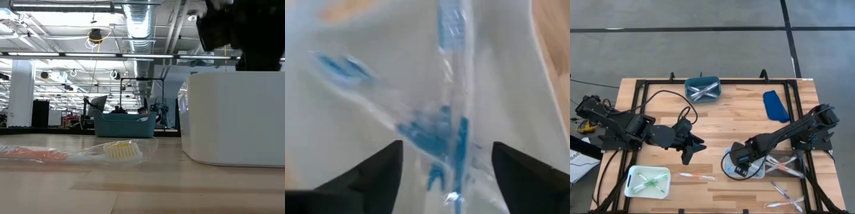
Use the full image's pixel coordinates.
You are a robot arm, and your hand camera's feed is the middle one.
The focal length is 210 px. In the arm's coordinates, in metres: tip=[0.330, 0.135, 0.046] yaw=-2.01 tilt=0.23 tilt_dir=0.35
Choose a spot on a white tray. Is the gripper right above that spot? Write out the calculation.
White tray: pixel (523, 95)
Spot straight below the gripper: (453, 125)
Offset right in the picture ≈ 0.052 m
Offset up in the picture ≈ 0.024 m
Picture right, in the arm's axes = (cos(yaw), sin(yaw)) = (cos(-2.01), sin(-2.01)) = (-0.425, -0.905)
Picture up, in the arm's axes = (-sin(yaw), cos(yaw)) = (0.905, -0.425)
Move = offset right × picture right + offset up × picture up = 0.052 × (-0.425, -0.905) + 0.024 × (0.905, -0.425) = (0.000, -0.057) m
Goal = tip + move = (0.330, 0.135) + (0.000, -0.057) = (0.330, 0.078) m
Distance to move = √(0.000² + (-0.057)²) = 0.057 m
Lined up (within 0.02 m)? 0.057 ≥ 0.02, so no
